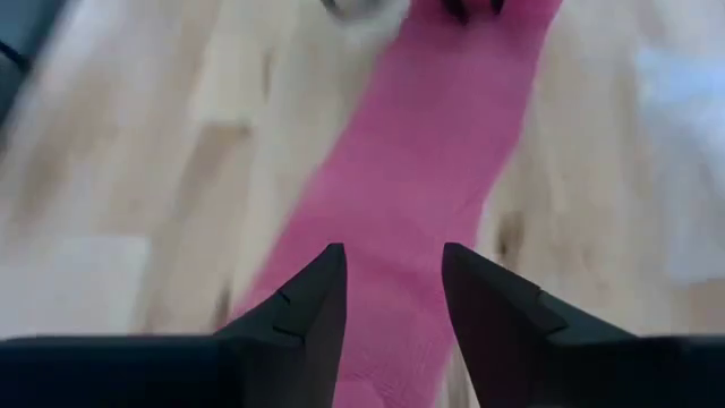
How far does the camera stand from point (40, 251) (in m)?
0.179

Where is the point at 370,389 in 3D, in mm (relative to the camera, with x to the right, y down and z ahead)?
(4, 83, 162)

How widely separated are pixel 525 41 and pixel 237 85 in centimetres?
19.8

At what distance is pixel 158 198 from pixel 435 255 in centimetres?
14.9

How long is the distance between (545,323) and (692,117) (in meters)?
0.263

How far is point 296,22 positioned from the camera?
25.1cm

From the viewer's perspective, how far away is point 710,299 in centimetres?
18.7

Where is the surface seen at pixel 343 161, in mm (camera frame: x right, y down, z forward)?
(-10, -23, 209)

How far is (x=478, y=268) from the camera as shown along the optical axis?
3.41 inches

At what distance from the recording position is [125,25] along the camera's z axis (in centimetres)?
24.3

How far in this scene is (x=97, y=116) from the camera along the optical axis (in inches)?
8.38

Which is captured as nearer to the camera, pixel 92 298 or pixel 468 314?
pixel 468 314

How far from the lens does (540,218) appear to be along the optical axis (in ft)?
0.662

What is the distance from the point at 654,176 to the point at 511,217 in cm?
9.6

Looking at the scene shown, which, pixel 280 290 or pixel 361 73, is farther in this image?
pixel 361 73

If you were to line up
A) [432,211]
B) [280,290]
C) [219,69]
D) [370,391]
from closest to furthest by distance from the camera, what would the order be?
[280,290]
[370,391]
[432,211]
[219,69]

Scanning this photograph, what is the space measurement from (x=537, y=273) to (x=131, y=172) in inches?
8.78

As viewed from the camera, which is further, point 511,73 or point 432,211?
point 511,73

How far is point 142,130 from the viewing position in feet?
0.690

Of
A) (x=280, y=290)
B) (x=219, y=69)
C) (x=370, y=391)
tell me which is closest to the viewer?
(x=280, y=290)

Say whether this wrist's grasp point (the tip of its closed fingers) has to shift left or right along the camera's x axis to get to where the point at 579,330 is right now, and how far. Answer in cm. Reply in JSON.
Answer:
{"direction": "right", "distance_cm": 2.5}

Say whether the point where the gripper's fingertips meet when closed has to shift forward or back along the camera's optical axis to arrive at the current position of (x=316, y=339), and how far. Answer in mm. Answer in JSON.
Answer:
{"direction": "back", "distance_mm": 42}

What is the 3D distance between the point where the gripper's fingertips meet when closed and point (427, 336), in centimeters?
8.1

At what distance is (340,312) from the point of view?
0.302 ft

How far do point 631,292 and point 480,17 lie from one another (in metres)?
0.201

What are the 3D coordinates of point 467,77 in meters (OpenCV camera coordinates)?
(0.069, -0.081, 0.239)

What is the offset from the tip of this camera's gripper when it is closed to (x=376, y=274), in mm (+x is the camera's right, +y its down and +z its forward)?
(-3, 18, 75)
